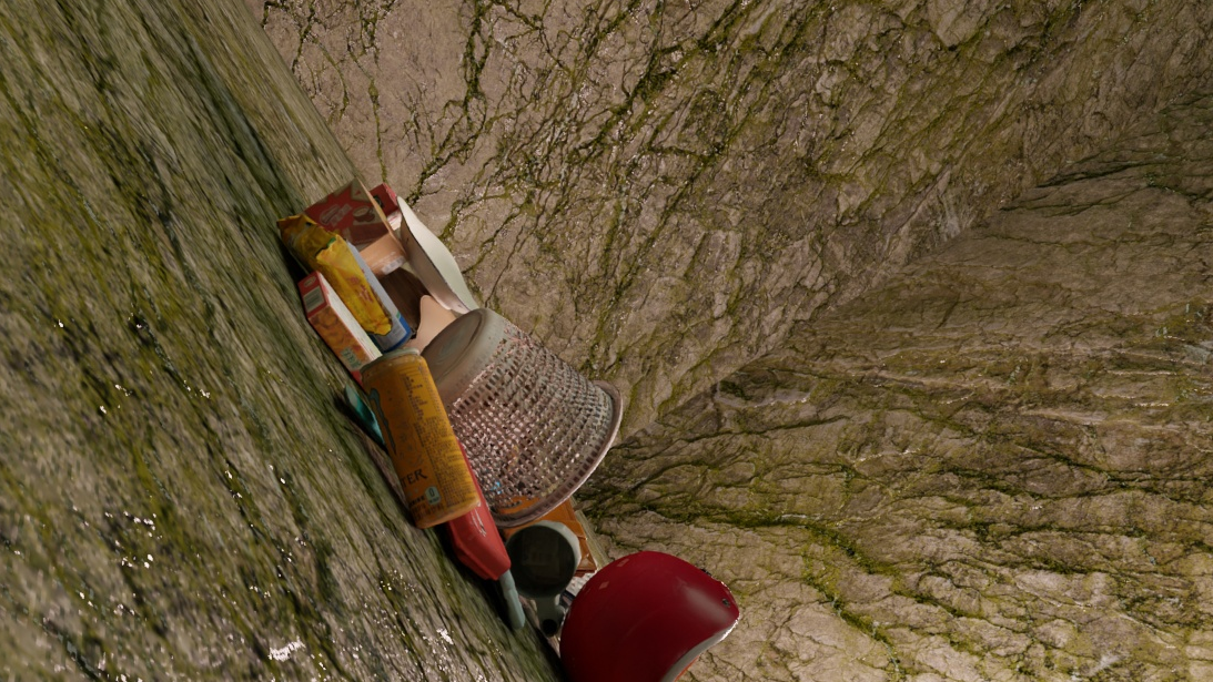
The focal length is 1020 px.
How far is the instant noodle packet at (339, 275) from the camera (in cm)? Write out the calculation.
Opposite edges: (287, 217), (392, 328)
True size across the view ≈ 15.6 cm
Size in pixels = √((392 - 287)² + (328 - 217)²) = 153 px
Depth = focal length · true size / size in pixels = 1020 · 15.6 / 153 = 104.0 cm
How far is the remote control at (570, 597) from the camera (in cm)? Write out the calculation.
Opposite edges: (585, 569), (546, 635)
True size across the view ≈ 9.5 cm
Size in pixels = √((585 - 546)² + (635 - 569)²) = 77 px
Depth = focal length · true size / size in pixels = 1020 · 9.5 / 77 = 125.8 cm
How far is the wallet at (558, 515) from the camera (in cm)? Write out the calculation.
Opposite edges: (561, 502), (594, 572)
True size across the view ≈ 9.8 cm
Size in pixels = √((594 - 561)² + (572 - 502)²) = 77 px
Depth = focal length · true size / size in pixels = 1020 · 9.8 / 77 = 129.8 cm
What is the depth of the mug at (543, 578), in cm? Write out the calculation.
Opposite edges: (537, 522), (556, 634)
True size across the view ≈ 13.1 cm
Size in pixels = √((556 - 537)² + (634 - 522)²) = 114 px
Depth = focal length · true size / size in pixels = 1020 · 13.1 / 114 = 117.2 cm
